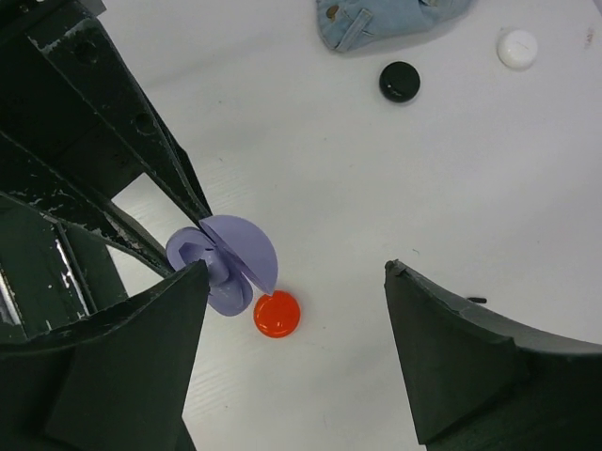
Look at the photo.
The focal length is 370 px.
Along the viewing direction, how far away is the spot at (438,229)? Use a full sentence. The depth of the spot at (438,229) is 0.430 metres.
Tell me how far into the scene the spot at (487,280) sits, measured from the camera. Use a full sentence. The picture puts the spot at (487,280) at a depth of 0.429 metres.
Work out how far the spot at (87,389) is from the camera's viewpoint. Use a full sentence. The scene depth at the spot at (87,389) is 0.064 metres.
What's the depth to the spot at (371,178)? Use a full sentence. The picture puts the spot at (371,178) at a depth of 0.428 metres.
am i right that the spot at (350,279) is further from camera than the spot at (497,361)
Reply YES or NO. YES
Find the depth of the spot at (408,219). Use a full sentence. The distance from the camera to the spot at (408,219) is 0.427 metres.
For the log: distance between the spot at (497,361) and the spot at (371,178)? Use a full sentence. The spot at (371,178) lies at a distance from the spot at (497,361) of about 0.374 metres.
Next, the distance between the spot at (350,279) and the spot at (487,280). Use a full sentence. The distance from the spot at (350,279) to the spot at (487,280) is 0.166 metres.
